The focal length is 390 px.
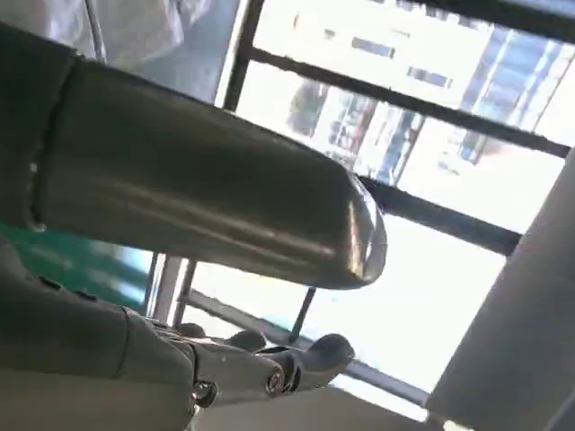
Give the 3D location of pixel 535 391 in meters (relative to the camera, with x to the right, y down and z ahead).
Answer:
(1.004, 0.714, 1.652)

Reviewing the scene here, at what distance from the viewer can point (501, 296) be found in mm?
1638

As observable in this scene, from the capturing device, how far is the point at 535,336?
1.623m

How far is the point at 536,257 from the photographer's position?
1570 mm

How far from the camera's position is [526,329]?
1630 millimetres

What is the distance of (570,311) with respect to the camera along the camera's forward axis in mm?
1567

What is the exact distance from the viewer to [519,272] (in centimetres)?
160.1

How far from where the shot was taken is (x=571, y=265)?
5.042ft

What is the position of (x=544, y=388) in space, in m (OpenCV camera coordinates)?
(1.031, 0.697, 1.640)

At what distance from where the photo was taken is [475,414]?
5.743ft

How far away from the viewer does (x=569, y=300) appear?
156.2 cm

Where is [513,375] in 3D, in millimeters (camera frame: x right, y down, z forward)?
(929, 664, 1674)
